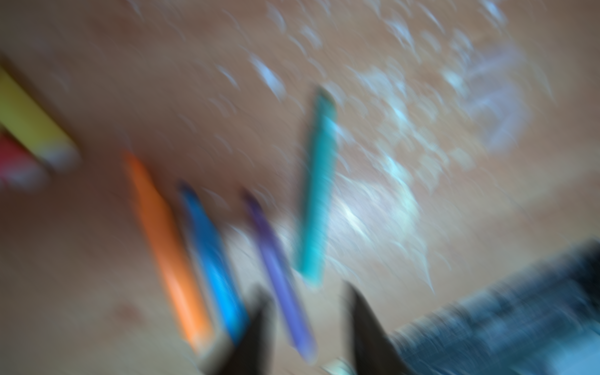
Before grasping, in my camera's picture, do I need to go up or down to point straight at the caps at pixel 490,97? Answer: Shift up, then it points at the caps at pixel 490,97.
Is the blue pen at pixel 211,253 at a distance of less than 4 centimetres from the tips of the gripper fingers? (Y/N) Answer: N
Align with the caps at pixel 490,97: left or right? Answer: I'd say right.
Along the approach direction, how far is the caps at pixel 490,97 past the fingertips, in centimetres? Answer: Roughly 10.8 centimetres.
